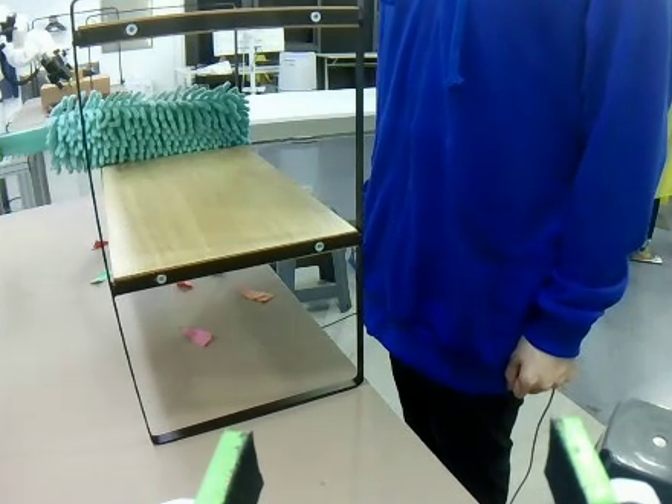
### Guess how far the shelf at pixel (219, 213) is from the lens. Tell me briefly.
Roughly 50.3 centimetres from the viewpoint.

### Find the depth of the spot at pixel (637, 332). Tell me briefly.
204.8 centimetres, roughly.

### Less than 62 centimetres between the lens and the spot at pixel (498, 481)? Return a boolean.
False

